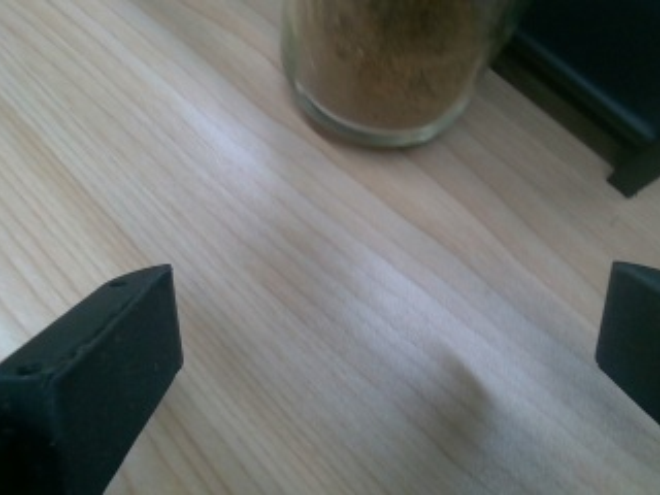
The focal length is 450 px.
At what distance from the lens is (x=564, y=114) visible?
17.0 cm

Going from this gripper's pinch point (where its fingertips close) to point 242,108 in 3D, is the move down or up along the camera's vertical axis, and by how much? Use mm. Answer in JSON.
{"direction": "up", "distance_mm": 54}

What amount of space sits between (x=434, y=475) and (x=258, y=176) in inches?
3.96

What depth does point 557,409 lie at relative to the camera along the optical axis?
0.130 metres

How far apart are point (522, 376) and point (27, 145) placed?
0.161m

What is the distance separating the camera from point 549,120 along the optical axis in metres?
0.173

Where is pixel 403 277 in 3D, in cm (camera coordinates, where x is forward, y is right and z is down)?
(13.8, 2.3, 0.9)

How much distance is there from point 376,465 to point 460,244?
7.2 cm

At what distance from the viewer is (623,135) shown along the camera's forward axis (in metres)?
0.156

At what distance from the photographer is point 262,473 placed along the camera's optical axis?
110 millimetres

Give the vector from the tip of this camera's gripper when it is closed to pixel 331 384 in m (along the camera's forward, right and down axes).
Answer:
(0.010, -0.012, 0.031)

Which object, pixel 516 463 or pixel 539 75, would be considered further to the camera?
pixel 539 75

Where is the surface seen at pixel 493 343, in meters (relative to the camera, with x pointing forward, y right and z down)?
(0.135, 0.050, 0.029)

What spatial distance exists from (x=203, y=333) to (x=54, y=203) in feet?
0.186

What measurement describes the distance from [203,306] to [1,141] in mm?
77

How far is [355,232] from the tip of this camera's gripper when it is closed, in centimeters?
3.2

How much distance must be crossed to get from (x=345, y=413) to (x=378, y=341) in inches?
0.87

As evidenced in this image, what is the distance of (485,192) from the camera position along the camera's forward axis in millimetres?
155

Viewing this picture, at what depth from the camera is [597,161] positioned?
0.169m

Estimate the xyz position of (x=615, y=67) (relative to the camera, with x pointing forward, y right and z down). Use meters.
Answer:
(0.165, 0.109, -0.069)

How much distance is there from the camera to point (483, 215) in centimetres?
15.1

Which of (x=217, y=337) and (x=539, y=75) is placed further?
(x=539, y=75)

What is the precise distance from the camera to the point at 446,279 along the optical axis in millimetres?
140

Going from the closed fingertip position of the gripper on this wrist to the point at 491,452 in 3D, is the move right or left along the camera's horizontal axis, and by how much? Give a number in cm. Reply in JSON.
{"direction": "right", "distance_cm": 3.2}
